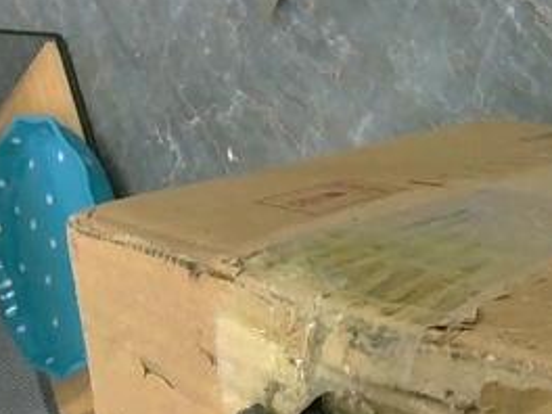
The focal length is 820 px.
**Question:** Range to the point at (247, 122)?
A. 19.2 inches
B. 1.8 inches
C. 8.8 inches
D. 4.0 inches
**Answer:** A. 19.2 inches

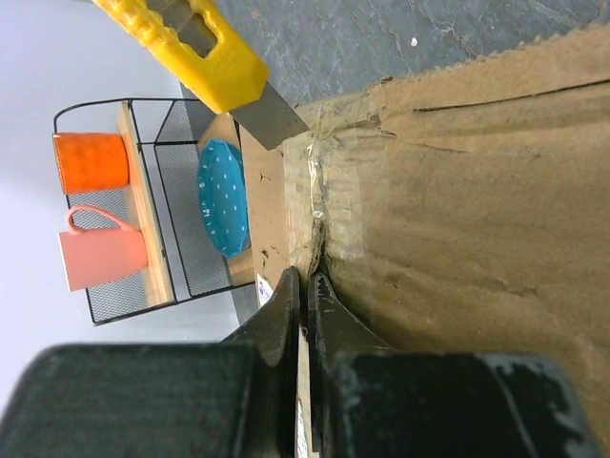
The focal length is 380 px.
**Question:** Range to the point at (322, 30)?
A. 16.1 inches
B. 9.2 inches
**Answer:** A. 16.1 inches

